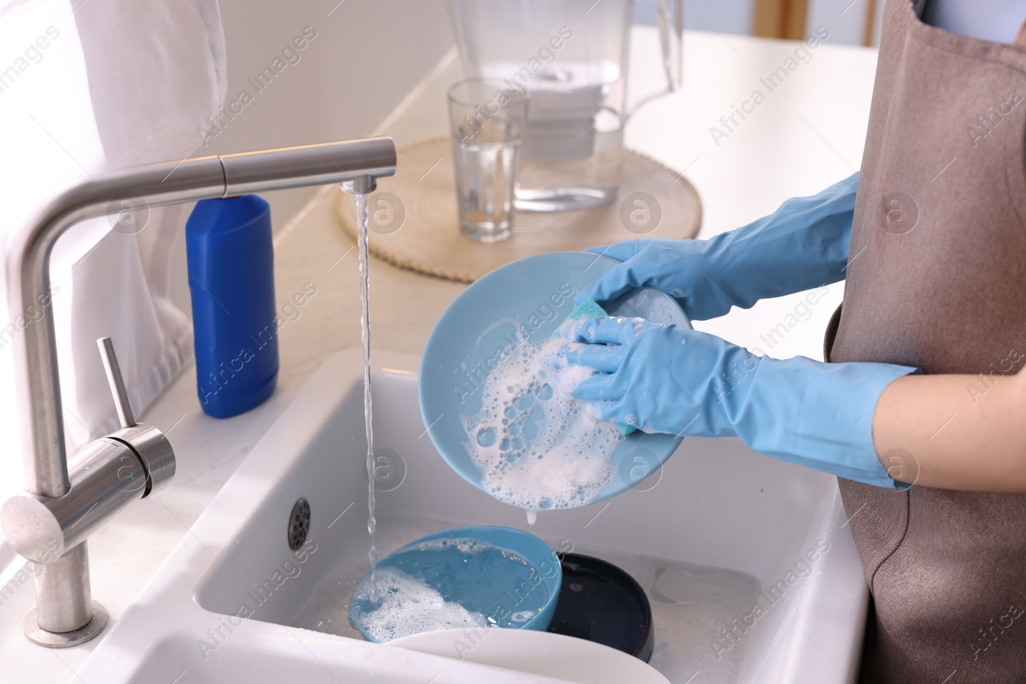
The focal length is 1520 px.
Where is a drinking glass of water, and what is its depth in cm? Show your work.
Location: (485, 155)
Edge pixels: (485, 79), (485, 241)
Span in the image = 241 − 79 = 162 px
Physical span ≈ 16.4 cm
Distance from the camera = focal length × physical span ÷ span in the image = 1520 × 16.4 ÷ 162 = 153.9 cm
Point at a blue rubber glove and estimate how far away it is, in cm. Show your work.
Location: (731, 394)
Edge pixels: (569, 354), (870, 427)
Span in the image = √((870 − 569)² + (427 − 354)²) = 310 px
Physical span ≈ 22.3 cm
Distance from the camera = focal length × physical span ÷ span in the image = 1520 × 22.3 ÷ 310 = 109.3 cm
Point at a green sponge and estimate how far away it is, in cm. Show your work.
Location: (590, 313)
Edge pixels: (578, 304), (626, 436)
Span in the image = √((626 − 578)² + (436 − 304)²) = 140 px
Physical span ≈ 10.8 cm
Distance from the camera = focal length × physical span ÷ span in the image = 1520 × 10.8 ÷ 140 = 117.3 cm
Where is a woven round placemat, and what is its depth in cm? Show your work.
Location: (536, 233)
Edge pixels: (342, 220), (699, 208)
Span in the image = √((699 − 342)² + (220 − 208)²) = 357 px
Physical span ≈ 37.9 cm
Distance from the camera = focal length × physical span ÷ span in the image = 1520 × 37.9 ÷ 357 = 161.4 cm
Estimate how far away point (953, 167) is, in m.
0.974
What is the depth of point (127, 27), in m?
1.181
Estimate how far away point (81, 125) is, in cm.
113.7
